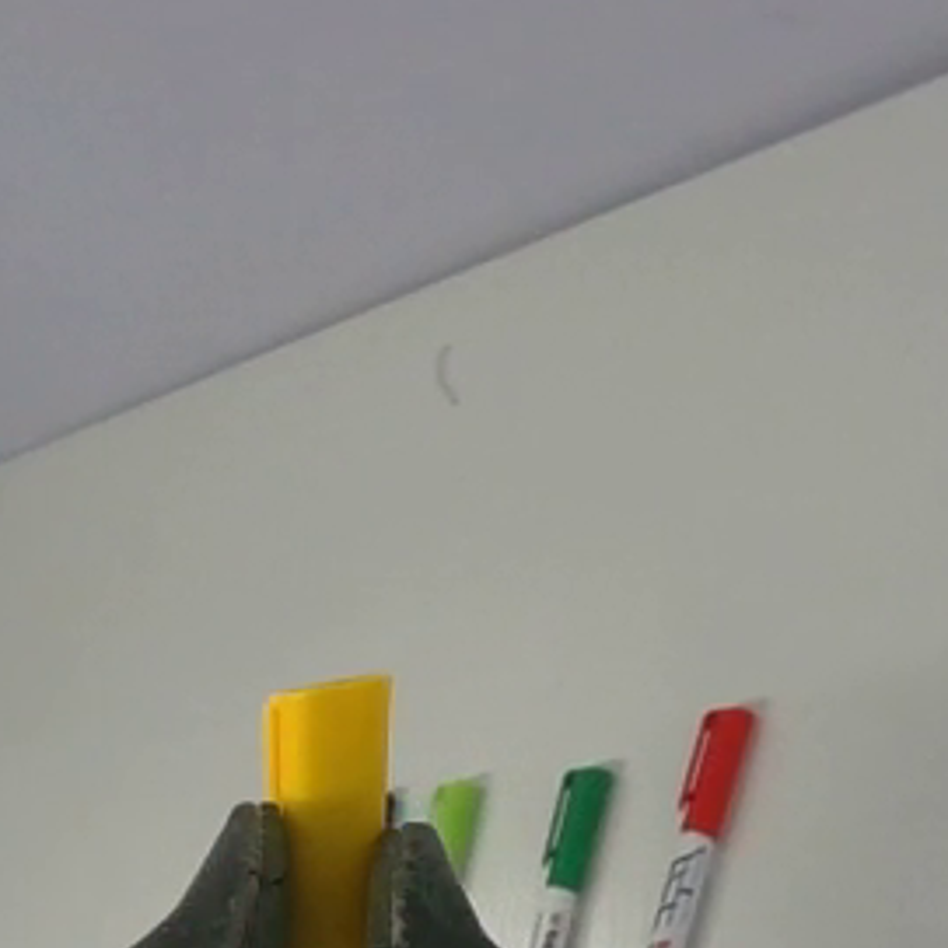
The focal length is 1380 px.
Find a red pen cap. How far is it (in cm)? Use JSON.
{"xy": [725, 732], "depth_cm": 41.4}
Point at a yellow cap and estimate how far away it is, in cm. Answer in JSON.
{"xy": [330, 725], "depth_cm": 14.2}
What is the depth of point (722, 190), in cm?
52.0
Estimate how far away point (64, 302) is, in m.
0.655
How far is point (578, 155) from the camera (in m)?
0.532
